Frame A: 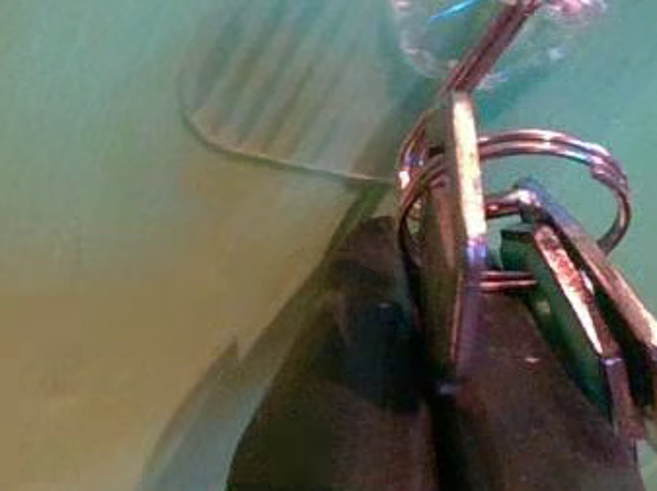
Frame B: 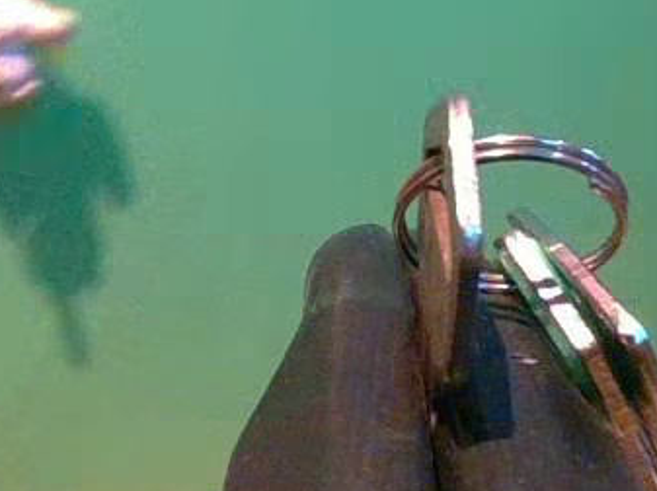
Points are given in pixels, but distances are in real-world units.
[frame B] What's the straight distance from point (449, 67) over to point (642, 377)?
0.246 m

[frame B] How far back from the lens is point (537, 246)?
0.080 m

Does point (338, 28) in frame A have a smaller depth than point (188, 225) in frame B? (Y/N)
Y

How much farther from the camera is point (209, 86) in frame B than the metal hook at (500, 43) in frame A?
0.201 m

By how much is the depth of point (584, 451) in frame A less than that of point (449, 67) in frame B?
0.237 m

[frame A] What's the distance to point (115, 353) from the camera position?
0.108 m

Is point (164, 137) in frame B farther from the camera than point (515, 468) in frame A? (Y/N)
Y

